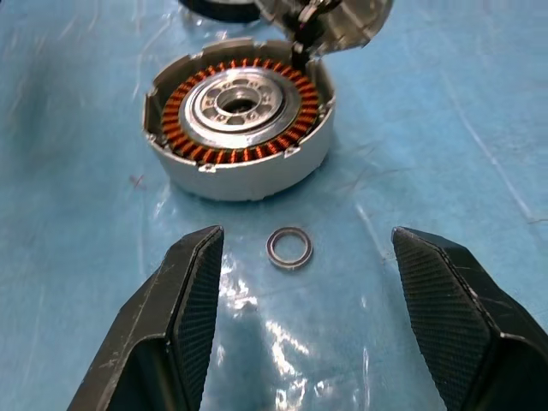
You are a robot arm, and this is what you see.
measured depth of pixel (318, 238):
6.2 inches
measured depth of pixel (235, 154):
5.9 inches
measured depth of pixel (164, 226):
6.6 inches
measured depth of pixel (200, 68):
7.3 inches
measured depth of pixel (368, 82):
8.5 inches
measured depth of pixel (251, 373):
5.0 inches
